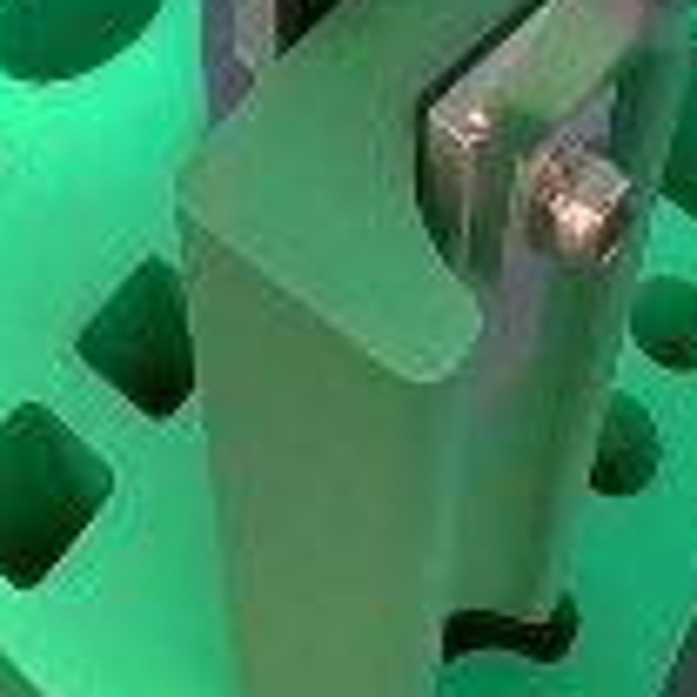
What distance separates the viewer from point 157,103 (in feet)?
0.881

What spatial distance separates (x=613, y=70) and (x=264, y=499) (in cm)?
5.8

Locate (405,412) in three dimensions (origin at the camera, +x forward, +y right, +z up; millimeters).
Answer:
(109, 6, -5)

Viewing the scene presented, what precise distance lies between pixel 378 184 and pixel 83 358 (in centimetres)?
13.1

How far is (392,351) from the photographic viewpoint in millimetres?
107

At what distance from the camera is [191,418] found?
0.222 meters

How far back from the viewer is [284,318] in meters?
0.114

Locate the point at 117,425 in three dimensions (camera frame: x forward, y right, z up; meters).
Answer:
(0.221, -0.049, -0.012)

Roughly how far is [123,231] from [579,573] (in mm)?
119

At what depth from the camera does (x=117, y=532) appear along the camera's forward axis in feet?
0.683

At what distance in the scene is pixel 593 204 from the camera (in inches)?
4.42

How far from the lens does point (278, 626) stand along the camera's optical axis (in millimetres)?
153

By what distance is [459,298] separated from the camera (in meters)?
0.110

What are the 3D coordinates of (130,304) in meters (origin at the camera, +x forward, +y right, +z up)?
(0.244, -0.050, 0.007)

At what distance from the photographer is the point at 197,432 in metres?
0.221
